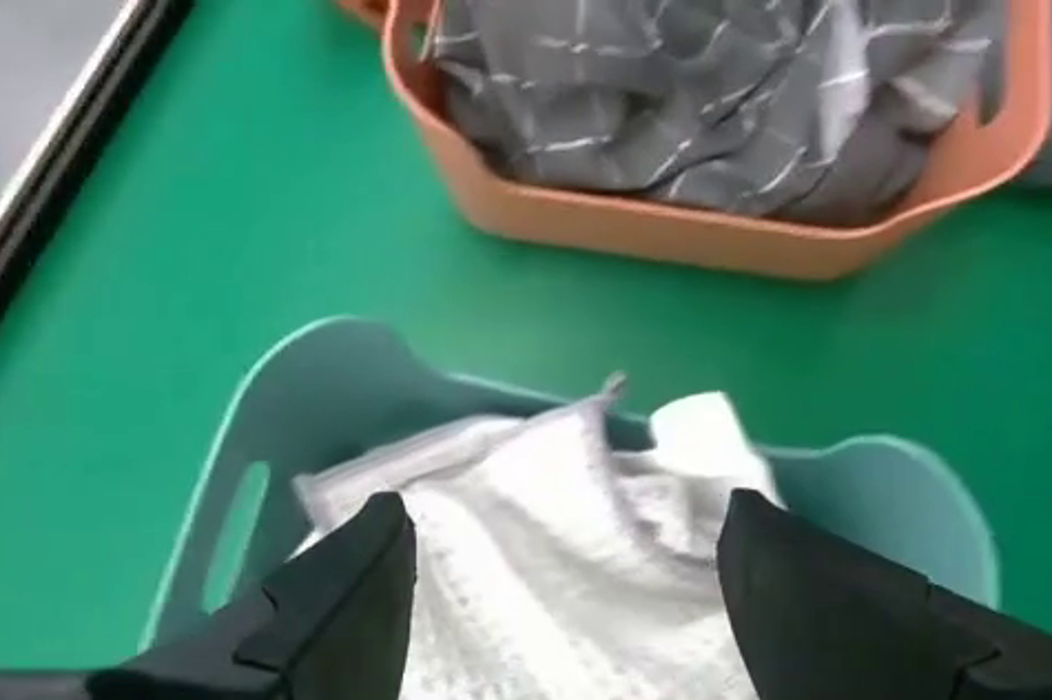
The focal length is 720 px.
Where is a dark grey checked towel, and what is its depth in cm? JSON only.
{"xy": [745, 107], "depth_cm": 33.0}
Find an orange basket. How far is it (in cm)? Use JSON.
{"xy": [621, 224], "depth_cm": 35.4}
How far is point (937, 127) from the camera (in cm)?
34.6
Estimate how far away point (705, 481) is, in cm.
26.8
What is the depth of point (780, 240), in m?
0.337
